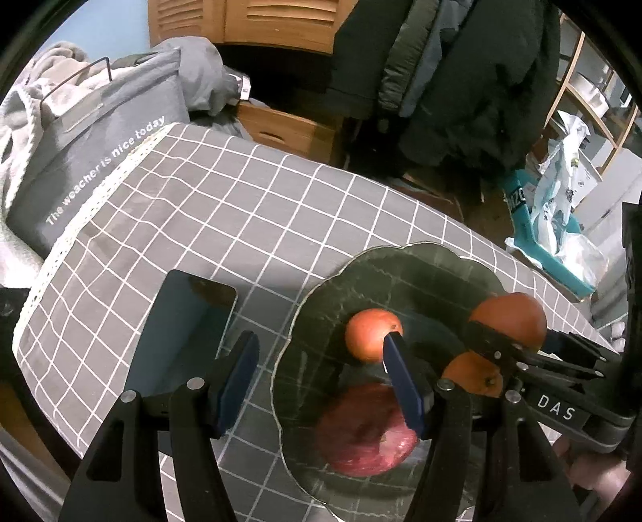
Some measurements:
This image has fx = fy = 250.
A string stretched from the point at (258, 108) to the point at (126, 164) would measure 50.1 centimeters.
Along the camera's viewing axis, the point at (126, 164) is 22.9 centimeters out.
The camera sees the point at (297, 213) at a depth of 24.9 centimeters.
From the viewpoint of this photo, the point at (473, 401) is 6.6 centimeters away.
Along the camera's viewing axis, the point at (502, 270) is 24.5 centimeters out.
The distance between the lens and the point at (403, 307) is 22.5 centimeters.
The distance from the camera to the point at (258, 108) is 59.3 centimeters.
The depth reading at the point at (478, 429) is 5.9 centimeters.
